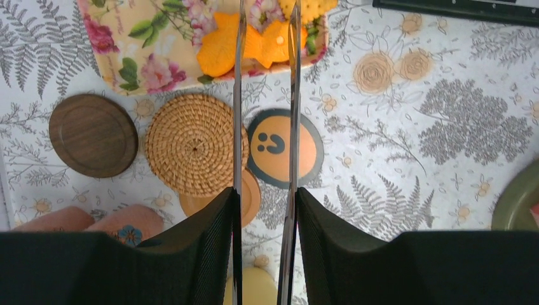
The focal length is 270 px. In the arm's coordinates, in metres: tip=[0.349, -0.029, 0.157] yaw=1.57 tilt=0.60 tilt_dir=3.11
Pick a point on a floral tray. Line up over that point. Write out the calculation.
Floral tray: pixel (147, 33)
Going straight down, the gripper lands at: (265, 136)
Offset right in the picture ≈ -0.111 m
Offset up in the picture ≈ 0.100 m
Picture right, in the arm's axes = (cos(yaw), sin(yaw)) = (cos(1.57), sin(1.57)) = (0.001, 1.000)
Picture up, in the arm's axes = (-sin(yaw), cos(yaw)) = (-1.000, 0.001)
Move = offset right · picture right + offset up · picture up = -0.111 · (0.001, 1.000) + 0.100 · (-1.000, 0.001) = (-0.100, -0.111) m
Goal = tip + move = (0.349, -0.029) + (-0.100, -0.111) = (0.249, -0.140) m
Distance to move = √((-0.100)² + (-0.111)²) = 0.149 m
Lined up before the move (within 0.02 m)? 0.149 ≥ 0.02, so no
